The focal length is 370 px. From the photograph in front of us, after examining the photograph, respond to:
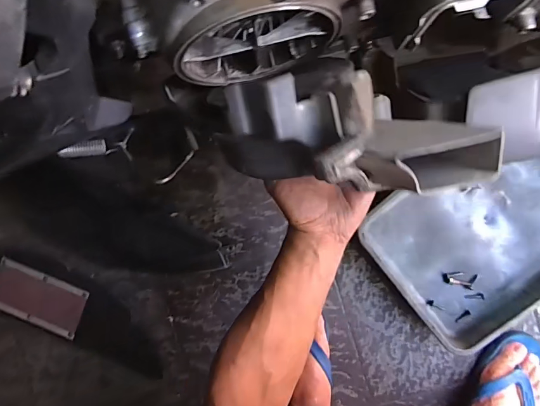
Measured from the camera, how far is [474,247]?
2.031ft

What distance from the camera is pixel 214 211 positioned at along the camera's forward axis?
654 mm

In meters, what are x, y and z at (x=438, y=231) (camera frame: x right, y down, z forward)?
(0.280, 0.048, 0.623)

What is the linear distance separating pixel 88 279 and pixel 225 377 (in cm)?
39.0

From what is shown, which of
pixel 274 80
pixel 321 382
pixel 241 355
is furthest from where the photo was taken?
pixel 321 382

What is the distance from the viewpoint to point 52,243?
0.641m

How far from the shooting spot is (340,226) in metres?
0.379

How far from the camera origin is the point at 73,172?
0.580 meters

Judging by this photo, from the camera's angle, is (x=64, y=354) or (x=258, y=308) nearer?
(x=258, y=308)

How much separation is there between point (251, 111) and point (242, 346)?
0.831ft

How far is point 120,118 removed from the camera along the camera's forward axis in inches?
14.45

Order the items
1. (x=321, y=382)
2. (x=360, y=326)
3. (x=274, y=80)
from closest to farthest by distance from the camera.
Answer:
(x=274, y=80), (x=321, y=382), (x=360, y=326)

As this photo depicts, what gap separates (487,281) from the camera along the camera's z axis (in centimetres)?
61.7

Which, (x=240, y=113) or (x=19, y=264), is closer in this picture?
(x=240, y=113)

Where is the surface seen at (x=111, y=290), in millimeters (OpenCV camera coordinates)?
(-281, 155, 656)

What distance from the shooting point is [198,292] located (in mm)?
655

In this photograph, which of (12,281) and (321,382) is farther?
(12,281)

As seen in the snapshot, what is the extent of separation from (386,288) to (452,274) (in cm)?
10.9

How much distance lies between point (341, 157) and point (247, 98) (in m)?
0.074

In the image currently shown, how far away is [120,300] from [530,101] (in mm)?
645

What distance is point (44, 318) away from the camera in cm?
64.4

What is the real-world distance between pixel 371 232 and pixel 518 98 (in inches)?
14.63

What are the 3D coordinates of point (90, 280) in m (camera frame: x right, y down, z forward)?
(-0.320, 0.137, 0.657)
